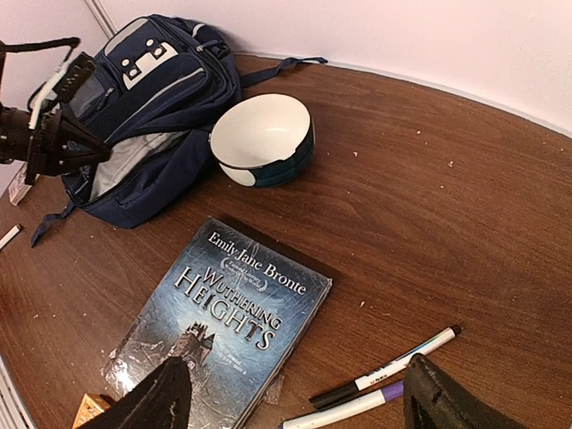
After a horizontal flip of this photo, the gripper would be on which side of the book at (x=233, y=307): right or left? Left
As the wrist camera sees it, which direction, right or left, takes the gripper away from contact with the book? Right
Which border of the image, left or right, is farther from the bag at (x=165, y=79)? Right
